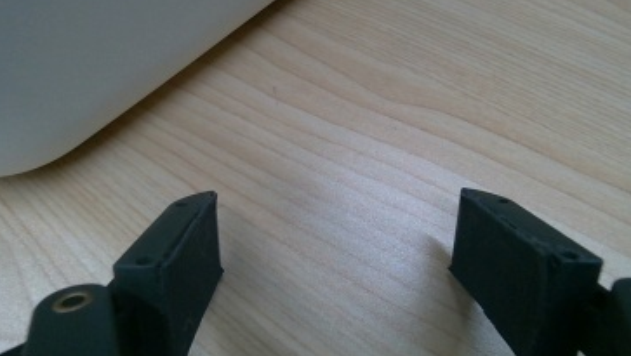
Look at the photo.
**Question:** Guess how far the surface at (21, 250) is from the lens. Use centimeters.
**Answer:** About 10.5 cm

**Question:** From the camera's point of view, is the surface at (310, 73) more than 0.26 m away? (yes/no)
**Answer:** No

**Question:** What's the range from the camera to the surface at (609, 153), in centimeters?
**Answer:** About 12.8 cm

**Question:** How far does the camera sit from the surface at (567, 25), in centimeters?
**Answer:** About 16.2 cm

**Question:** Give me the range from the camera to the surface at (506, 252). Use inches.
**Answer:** About 2.9 in

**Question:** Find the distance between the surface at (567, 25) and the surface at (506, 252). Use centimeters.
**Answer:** About 13.8 cm

